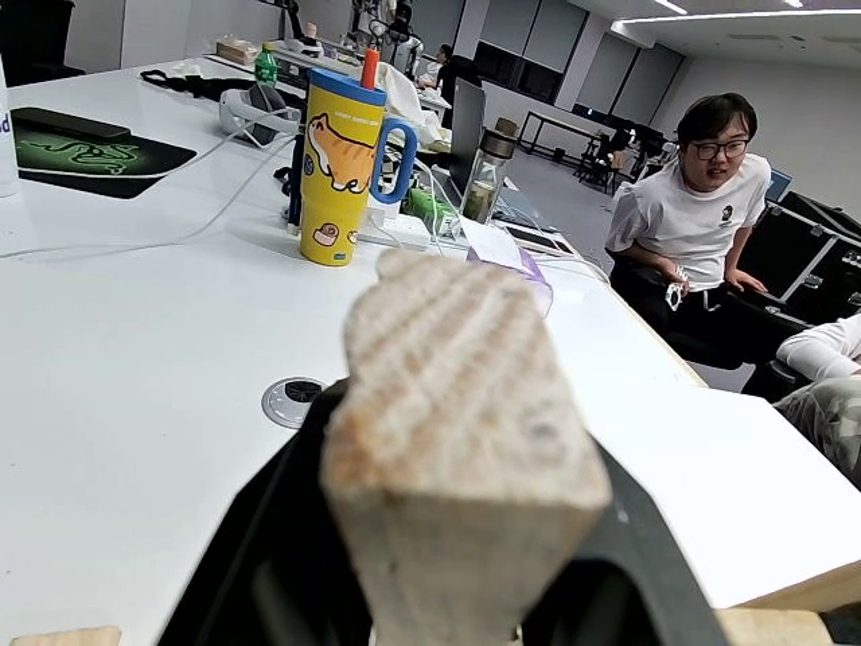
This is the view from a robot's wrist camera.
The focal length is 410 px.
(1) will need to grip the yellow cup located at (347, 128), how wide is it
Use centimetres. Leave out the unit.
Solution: 12.9
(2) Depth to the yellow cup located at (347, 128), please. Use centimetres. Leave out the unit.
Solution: 43.2
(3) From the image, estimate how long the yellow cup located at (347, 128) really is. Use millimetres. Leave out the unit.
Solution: 196
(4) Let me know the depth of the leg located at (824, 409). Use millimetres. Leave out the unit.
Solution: 666
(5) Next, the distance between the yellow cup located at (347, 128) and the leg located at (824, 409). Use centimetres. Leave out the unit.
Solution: 83.4
